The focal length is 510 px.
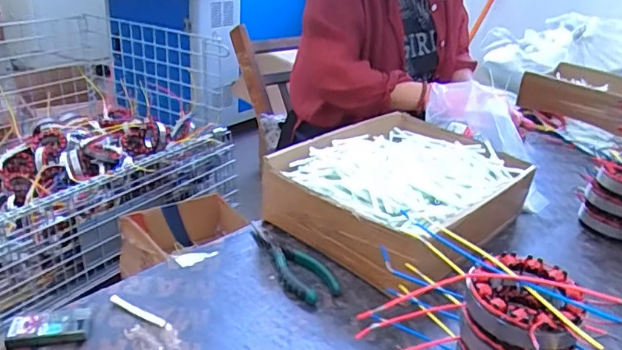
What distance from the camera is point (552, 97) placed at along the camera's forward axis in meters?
1.239

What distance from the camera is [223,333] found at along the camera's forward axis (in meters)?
0.501

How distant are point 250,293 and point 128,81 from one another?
1.326m

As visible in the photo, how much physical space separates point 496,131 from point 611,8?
4.386ft

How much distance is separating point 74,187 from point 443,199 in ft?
2.845

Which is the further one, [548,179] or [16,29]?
[16,29]

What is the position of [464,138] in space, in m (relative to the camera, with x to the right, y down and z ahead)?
(0.239, -0.057, 0.800)

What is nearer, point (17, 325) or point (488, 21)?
point (17, 325)

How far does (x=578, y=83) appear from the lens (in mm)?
1245

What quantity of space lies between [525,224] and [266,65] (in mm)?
858

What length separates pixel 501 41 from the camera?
1.646 meters

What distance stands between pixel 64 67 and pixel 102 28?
0.281 m

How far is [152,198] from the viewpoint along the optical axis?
132.1 cm

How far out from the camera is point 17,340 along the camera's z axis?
457 mm

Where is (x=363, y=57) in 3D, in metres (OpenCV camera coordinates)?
(0.104, -0.233, 1.015)

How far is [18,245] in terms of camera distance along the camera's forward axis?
105.3 centimetres

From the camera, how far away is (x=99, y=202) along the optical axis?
119.3cm

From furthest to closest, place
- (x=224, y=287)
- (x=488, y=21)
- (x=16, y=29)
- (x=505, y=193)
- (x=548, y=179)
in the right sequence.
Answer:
(x=488, y=21)
(x=16, y=29)
(x=548, y=179)
(x=505, y=193)
(x=224, y=287)

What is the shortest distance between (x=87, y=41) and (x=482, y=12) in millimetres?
1446

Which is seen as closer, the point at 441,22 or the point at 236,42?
the point at 441,22

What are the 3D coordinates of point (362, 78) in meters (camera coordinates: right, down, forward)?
(0.100, -0.188, 0.997)

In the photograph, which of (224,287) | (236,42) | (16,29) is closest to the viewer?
(224,287)

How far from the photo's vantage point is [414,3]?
3.350 feet
